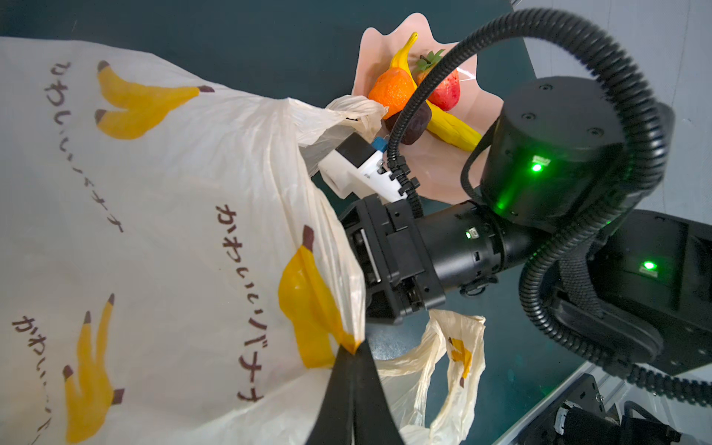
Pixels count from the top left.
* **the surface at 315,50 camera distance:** 34.6 cm
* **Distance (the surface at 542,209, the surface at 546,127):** 4.1 cm
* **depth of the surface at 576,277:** 14.4 cm
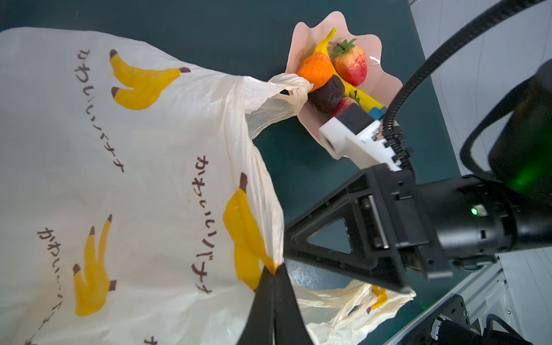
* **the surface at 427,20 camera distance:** 57.0 cm
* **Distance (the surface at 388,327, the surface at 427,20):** 75.8 cm
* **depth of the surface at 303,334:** 5.9 cm
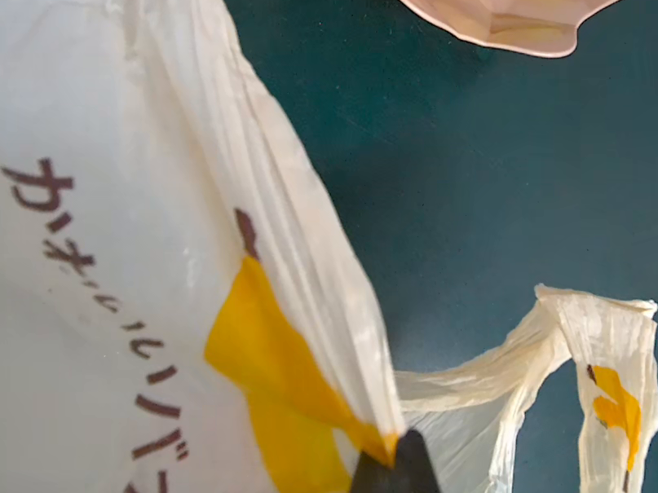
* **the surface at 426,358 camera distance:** 32.1 cm
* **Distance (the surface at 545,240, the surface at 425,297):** 9.7 cm
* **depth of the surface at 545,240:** 35.4 cm
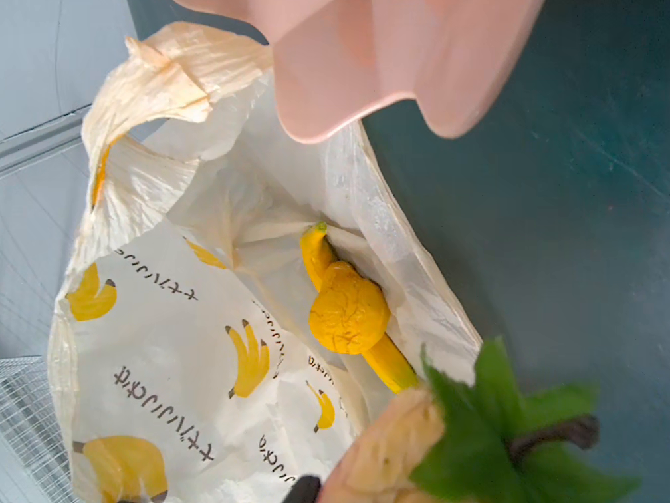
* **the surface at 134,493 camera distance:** 29.9 cm
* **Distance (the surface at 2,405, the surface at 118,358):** 52.9 cm
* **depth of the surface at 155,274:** 36.3 cm
